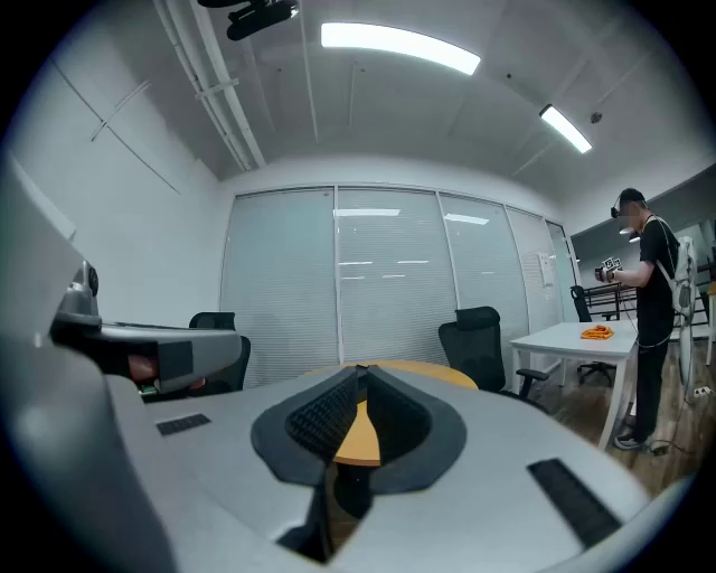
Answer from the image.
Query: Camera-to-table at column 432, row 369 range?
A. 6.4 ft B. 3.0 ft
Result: B.
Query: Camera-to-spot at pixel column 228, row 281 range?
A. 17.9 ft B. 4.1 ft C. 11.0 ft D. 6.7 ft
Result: B.
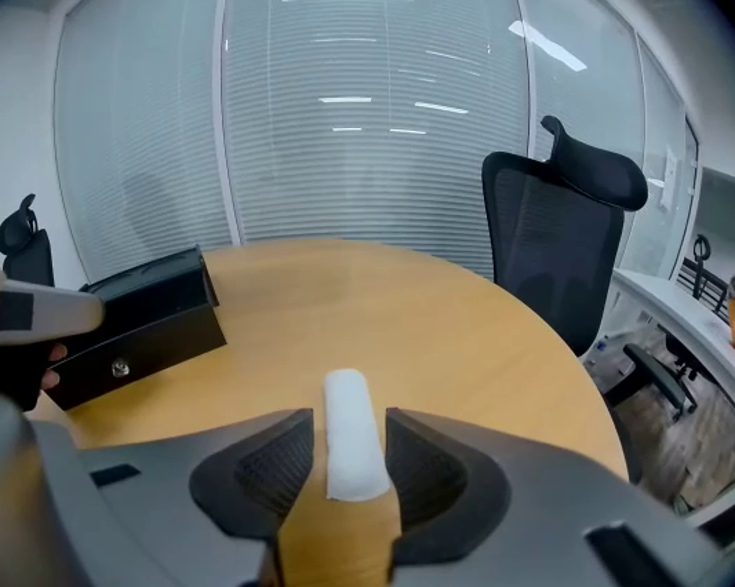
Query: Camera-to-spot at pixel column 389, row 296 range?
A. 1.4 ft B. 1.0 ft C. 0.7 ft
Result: B.
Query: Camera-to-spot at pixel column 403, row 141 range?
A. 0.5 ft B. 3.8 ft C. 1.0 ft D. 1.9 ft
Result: D.
